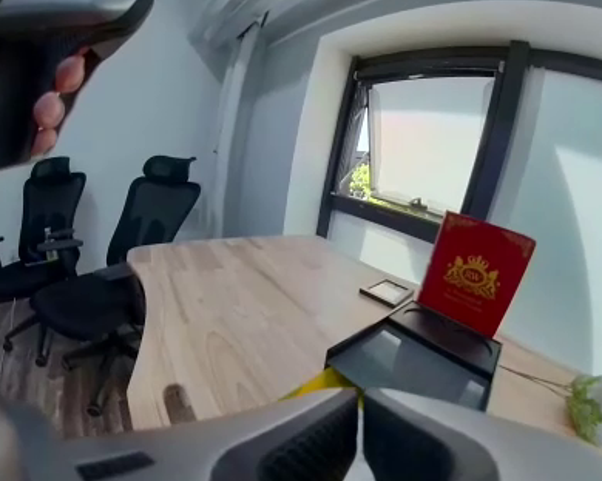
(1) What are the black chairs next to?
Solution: The black chairs are next to the wooden desk.
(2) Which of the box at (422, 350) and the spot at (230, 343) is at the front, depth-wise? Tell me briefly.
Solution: the box at (422, 350)
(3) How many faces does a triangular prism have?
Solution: Five faces
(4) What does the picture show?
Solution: It shows an office room with a wooden desk holding a red item with a gold crest and a dark tray, with black office chairs and a window behind.
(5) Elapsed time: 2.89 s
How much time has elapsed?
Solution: The elapsed time is 2.89 s.
